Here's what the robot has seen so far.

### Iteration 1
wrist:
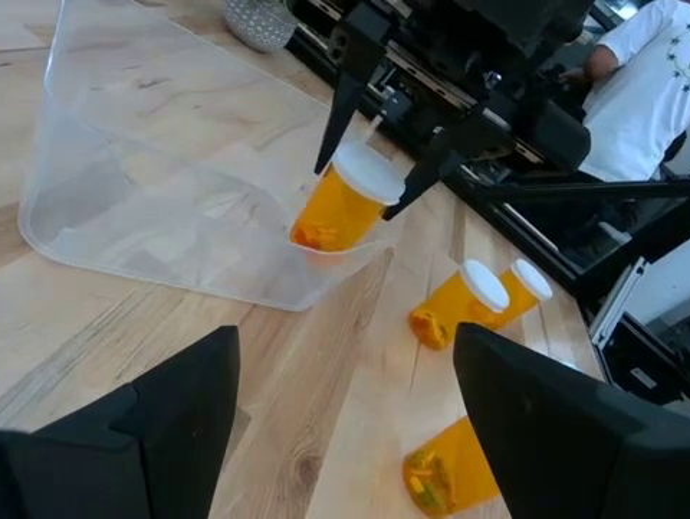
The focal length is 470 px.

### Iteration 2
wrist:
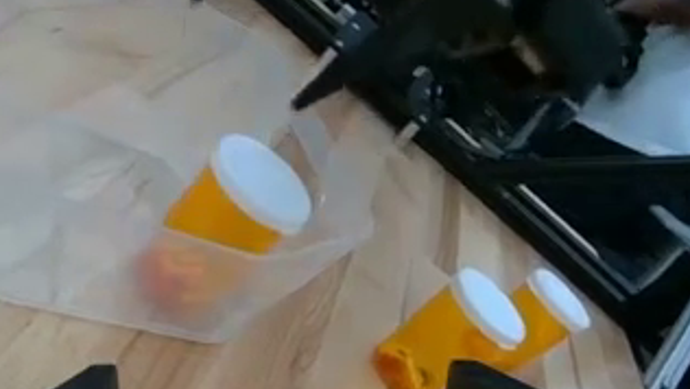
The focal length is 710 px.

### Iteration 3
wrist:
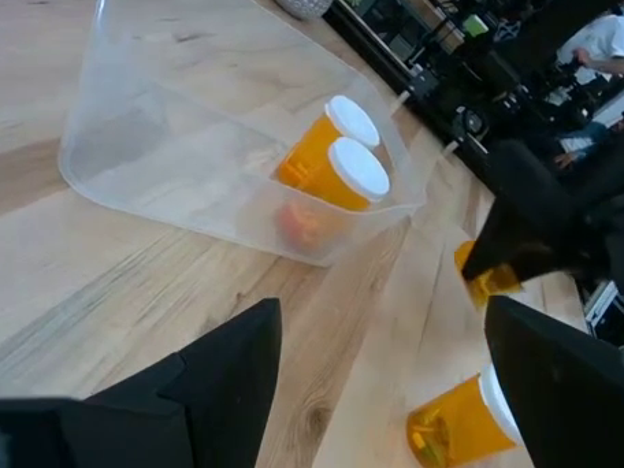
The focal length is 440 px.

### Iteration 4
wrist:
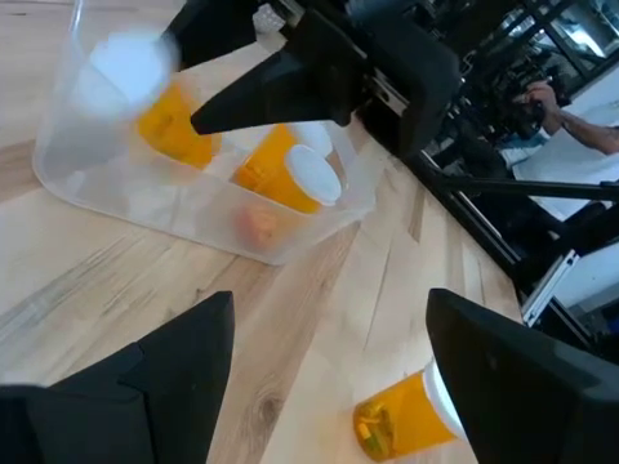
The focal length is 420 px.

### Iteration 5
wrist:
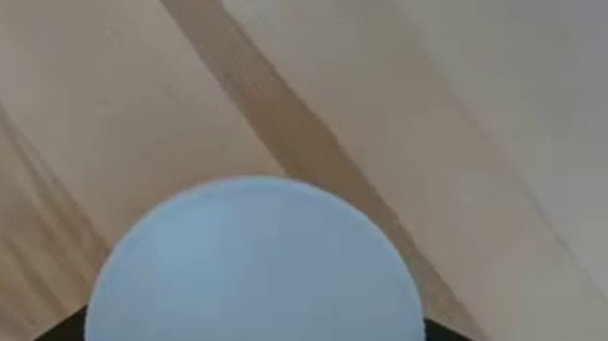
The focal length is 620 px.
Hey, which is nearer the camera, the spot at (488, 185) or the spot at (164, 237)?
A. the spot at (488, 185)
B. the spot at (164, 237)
B.

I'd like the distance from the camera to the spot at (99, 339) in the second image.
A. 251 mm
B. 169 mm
A.

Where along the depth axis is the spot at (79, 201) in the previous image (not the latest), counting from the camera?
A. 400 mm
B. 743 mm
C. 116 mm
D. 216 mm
D.

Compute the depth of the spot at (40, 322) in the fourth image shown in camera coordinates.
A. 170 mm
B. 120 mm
A.

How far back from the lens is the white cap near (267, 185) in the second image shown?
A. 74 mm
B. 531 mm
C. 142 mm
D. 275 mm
D.

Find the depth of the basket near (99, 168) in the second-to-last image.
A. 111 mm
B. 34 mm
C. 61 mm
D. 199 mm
D.

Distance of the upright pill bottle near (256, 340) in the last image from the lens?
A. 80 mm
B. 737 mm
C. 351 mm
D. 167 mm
A.

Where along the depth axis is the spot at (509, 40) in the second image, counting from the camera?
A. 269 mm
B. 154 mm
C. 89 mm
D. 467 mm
A.

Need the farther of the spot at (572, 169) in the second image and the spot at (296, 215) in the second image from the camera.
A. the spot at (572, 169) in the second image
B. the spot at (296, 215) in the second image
A.

